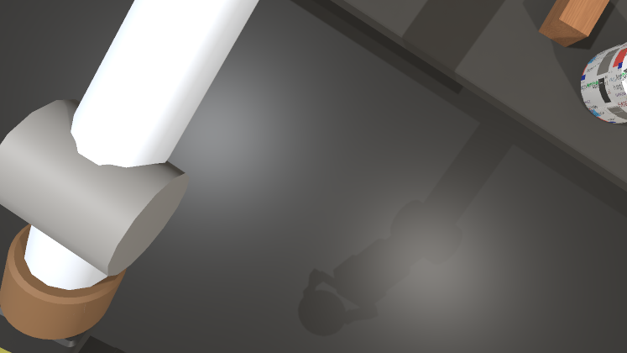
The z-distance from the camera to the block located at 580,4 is 48.1 centimeters.
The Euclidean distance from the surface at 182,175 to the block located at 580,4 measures 47.0 centimeters.
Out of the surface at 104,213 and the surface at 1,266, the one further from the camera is the surface at 1,266.
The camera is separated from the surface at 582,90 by 51.8 centimeters.
